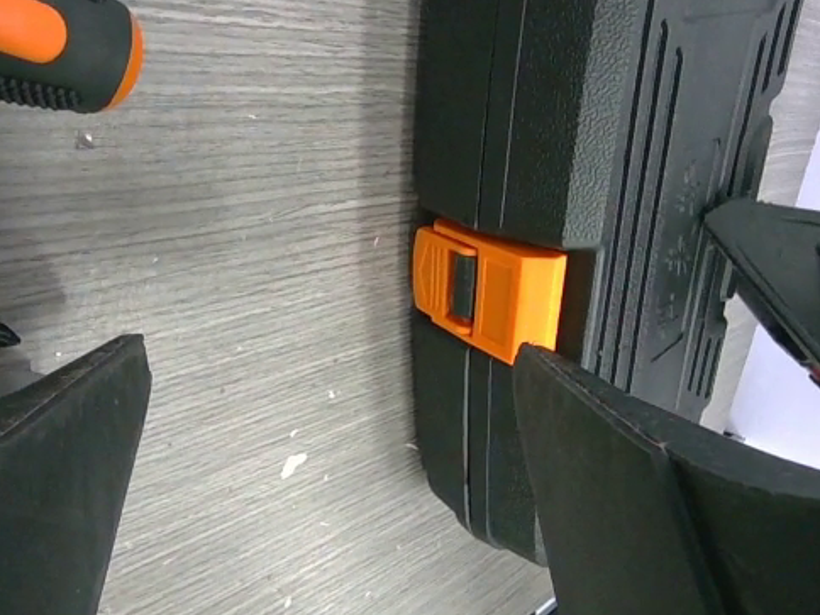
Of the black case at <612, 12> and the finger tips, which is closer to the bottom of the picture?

The finger tips are closer to the bottom edge than the black case at <612, 12>.

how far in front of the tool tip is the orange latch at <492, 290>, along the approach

Still 4.5 cm.

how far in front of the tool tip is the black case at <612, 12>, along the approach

Still 7.4 cm.

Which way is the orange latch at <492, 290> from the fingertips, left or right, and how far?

Around 4.9 cm to the right.

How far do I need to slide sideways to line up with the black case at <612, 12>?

It comes to 7.0 cm to the right.

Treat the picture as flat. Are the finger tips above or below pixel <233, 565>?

In the picture, the finger tips are above pixel <233, 565>.

